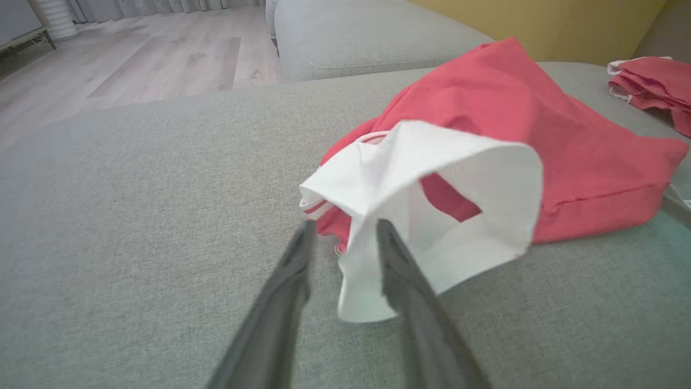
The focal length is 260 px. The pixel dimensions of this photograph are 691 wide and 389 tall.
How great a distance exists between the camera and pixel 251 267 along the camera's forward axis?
169mm

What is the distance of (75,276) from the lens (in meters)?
0.164

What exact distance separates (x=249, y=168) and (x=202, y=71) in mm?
1593

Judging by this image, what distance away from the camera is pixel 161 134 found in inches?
10.91

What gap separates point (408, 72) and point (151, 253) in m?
0.412

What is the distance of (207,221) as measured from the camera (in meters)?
0.192

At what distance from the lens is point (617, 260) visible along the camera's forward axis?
0.178 m

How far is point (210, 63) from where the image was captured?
60.77 inches

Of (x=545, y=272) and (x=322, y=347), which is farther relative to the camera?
(x=545, y=272)

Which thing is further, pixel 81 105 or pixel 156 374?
pixel 81 105

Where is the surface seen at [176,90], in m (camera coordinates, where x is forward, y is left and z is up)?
(1.274, 0.829, 0.565)

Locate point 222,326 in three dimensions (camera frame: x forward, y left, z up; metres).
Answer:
(0.147, 0.069, -0.068)

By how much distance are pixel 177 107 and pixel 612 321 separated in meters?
0.467

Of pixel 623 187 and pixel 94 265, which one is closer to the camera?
pixel 94 265

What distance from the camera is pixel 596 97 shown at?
34.1cm

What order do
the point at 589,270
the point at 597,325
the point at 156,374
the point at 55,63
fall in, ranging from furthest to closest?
the point at 55,63 > the point at 589,270 > the point at 597,325 > the point at 156,374

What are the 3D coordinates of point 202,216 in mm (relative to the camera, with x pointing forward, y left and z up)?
(195, 106, -8)

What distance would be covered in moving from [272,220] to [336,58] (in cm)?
49.3

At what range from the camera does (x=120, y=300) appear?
154 millimetres

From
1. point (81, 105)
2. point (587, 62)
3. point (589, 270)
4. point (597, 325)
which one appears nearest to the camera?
point (597, 325)

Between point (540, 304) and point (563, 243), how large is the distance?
0.056 m

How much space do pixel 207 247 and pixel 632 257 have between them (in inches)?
11.87

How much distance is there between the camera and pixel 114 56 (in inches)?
66.51
